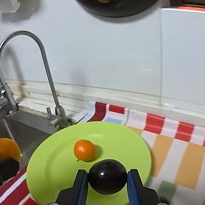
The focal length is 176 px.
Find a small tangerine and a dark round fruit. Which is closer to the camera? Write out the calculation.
Small tangerine: at (84, 149), depth ≈ 29.8 cm
Dark round fruit: at (107, 180), depth ≈ 11.6 cm
Comparison: 11.6 < 29.8
Answer: dark round fruit
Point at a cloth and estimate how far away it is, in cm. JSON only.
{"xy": [204, 176], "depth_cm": 26.0}
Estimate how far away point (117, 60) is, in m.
0.37
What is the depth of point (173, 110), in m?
0.35
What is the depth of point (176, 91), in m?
0.34
